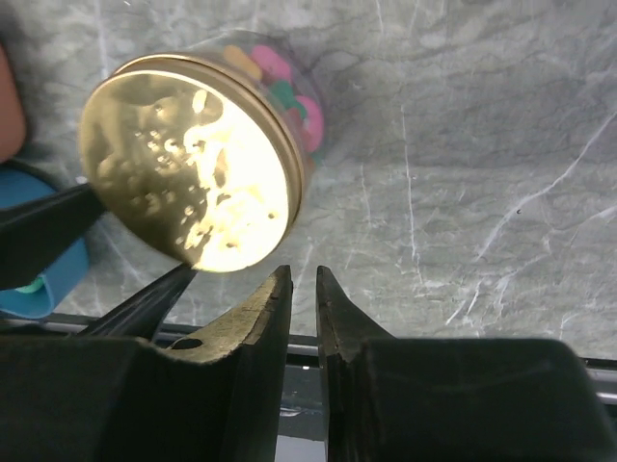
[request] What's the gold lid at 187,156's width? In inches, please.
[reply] 3
